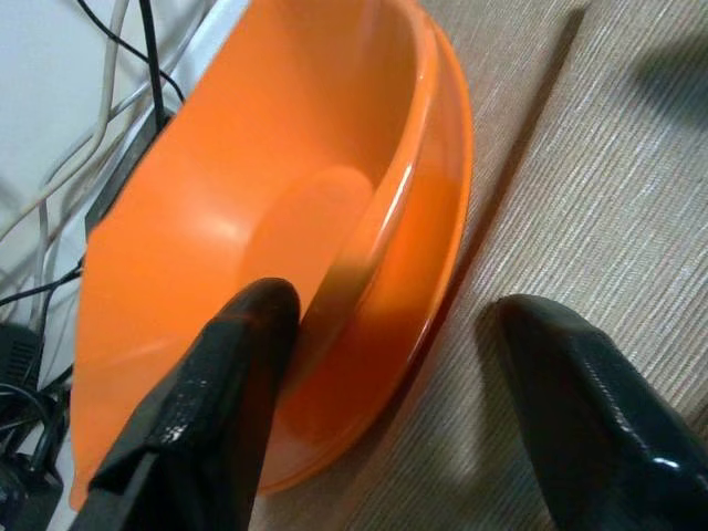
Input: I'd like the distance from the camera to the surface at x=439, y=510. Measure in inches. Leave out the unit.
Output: 3.7
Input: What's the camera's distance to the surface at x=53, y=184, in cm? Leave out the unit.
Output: 39.7
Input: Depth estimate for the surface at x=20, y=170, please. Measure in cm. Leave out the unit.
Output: 39.8
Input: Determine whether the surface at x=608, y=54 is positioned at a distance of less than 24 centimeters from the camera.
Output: yes
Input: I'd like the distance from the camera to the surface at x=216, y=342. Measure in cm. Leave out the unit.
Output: 7.3
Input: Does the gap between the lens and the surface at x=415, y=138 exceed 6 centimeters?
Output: yes
